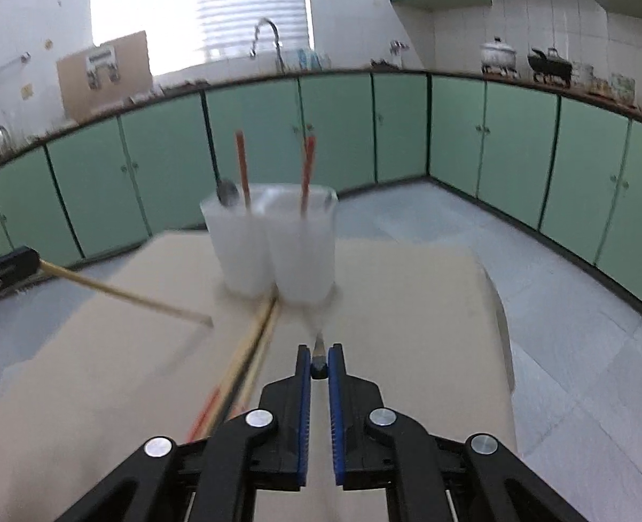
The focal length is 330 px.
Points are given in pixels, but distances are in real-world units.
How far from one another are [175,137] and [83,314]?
129.6 cm

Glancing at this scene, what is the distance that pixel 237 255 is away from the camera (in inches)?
14.79

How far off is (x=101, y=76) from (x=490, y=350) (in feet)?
6.536

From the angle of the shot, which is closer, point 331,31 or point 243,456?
point 243,456

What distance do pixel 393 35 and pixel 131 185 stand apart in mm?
2153

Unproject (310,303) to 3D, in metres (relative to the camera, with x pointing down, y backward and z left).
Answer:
(0.051, -0.389, 0.012)

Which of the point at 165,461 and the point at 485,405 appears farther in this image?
the point at 485,405

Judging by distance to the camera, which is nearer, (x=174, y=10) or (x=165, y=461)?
(x=165, y=461)

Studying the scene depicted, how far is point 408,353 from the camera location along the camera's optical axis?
1.033ft

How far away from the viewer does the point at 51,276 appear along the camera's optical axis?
58.14 inches

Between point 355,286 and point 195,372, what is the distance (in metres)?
0.223

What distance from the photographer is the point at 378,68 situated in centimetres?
171.1

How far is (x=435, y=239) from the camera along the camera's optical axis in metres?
1.517

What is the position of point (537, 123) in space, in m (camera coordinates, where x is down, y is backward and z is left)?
(-0.658, -1.210, -1.023)

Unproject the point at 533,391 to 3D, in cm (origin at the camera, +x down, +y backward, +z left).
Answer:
(37.6, -75.8, -62.5)

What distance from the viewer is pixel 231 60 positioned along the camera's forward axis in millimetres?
1794

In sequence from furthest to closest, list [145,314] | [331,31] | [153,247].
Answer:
[331,31] → [153,247] → [145,314]

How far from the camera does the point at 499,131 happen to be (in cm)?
145.3

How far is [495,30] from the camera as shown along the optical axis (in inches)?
64.44

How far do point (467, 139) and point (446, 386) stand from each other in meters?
1.813

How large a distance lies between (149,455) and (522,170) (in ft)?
5.858

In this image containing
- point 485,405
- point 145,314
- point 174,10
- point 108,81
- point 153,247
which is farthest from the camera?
point 174,10

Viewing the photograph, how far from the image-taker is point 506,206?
158.3 cm
